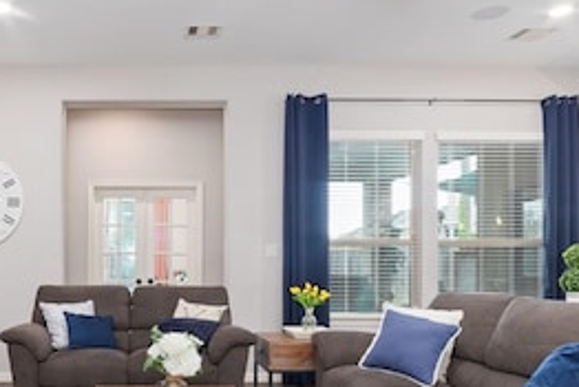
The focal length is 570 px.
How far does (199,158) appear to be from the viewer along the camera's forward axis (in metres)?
6.75

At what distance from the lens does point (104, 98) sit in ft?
17.2

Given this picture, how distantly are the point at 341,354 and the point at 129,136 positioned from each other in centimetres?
404

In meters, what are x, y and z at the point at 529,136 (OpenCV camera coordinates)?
(2.09, -0.46, 6.29)

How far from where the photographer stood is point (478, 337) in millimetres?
3378

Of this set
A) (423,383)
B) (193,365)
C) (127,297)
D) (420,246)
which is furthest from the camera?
(420,246)

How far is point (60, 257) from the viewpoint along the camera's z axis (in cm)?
490

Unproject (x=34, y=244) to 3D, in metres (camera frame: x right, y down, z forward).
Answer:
(-2.34, 0.46, 4.85)

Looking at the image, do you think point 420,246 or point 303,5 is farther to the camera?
point 420,246

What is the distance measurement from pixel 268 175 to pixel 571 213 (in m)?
2.74

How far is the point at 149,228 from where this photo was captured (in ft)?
21.2

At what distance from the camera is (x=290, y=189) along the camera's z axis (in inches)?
216

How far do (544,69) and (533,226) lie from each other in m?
1.48

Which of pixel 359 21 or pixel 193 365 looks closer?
pixel 193 365

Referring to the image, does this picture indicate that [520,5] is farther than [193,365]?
Yes

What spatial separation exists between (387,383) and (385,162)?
10.2 feet

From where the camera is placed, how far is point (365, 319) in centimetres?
574

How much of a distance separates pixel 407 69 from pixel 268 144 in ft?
4.91

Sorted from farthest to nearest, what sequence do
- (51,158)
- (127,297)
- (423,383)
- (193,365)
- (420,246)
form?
(420,246) > (51,158) > (127,297) > (423,383) > (193,365)

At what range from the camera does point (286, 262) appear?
5.39 meters

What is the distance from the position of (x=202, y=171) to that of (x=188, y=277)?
1256 mm

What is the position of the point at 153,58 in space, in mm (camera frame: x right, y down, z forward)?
(-1263, -1209, 5221)

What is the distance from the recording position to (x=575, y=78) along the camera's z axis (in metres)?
6.52
